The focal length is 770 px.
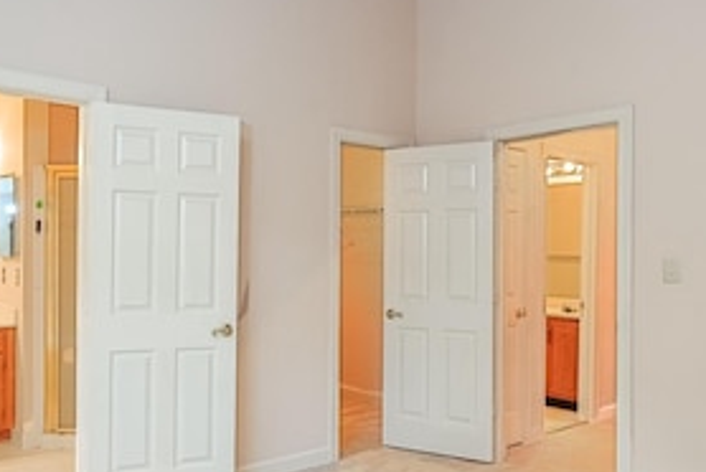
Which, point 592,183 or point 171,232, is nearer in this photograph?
point 171,232

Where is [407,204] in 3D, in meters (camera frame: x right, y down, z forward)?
(0.33, -0.19, 4.92)

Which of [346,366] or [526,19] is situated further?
[346,366]

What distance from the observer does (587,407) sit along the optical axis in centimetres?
577

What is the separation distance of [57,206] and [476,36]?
285 centimetres

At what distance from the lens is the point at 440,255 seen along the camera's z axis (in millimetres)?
4785

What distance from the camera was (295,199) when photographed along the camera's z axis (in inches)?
171

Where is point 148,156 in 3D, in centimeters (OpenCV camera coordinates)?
(-95, -37, 352)

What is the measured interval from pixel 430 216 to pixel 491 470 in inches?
60.5

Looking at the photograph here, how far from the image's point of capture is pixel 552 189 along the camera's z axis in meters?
6.87

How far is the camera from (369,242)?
22.8 ft

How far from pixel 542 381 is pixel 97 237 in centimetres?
321

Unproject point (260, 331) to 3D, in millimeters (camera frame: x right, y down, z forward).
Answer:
(-515, 523, 4175)

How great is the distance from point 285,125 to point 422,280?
132 centimetres

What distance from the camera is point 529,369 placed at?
513cm

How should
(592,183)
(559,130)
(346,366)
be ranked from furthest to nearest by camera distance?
(346,366) → (592,183) → (559,130)

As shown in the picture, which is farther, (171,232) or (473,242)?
(473,242)

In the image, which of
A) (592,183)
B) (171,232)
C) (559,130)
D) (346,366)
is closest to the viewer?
(171,232)

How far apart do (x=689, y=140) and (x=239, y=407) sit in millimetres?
2605

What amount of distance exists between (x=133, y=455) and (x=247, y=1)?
94.3 inches

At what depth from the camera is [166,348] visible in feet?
11.7

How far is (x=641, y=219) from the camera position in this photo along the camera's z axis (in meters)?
4.02

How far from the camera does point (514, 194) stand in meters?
4.89
